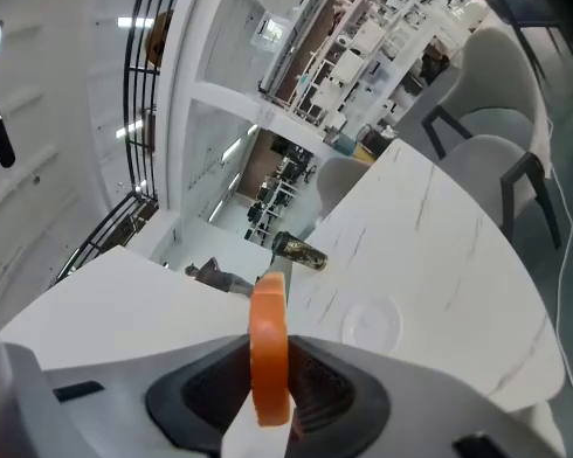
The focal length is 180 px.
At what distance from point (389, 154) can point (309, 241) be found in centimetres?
49.1

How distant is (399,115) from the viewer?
6.233ft

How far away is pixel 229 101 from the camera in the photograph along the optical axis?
6.082 ft

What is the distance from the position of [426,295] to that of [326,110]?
2.264 meters

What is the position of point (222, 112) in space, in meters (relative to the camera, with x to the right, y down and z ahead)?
(-1.282, -2.504, 3.311)

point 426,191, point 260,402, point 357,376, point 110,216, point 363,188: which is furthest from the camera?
point 110,216

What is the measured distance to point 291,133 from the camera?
202.9cm

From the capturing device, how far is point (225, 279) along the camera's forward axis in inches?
111.30

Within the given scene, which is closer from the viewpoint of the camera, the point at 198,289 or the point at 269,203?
the point at 198,289

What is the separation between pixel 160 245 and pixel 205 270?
109.9 cm

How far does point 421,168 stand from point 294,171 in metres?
5.557

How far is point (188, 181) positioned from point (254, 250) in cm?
249.3

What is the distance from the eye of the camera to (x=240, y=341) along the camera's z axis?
86 millimetres

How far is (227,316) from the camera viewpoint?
1208mm

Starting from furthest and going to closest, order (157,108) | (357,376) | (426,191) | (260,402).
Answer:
(157,108) → (426,191) → (260,402) → (357,376)

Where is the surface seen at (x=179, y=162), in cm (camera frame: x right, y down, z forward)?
(-168.5, -111.0, 249.8)

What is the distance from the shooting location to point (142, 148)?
252.5 centimetres

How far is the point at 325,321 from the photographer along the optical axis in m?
0.453

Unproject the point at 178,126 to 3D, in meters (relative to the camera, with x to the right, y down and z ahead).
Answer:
(-1.474, -1.494, 2.086)

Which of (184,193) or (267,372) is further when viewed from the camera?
(184,193)

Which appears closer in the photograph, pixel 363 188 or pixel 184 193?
pixel 363 188

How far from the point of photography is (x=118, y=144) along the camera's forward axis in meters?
2.535

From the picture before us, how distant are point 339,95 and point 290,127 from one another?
0.680 metres
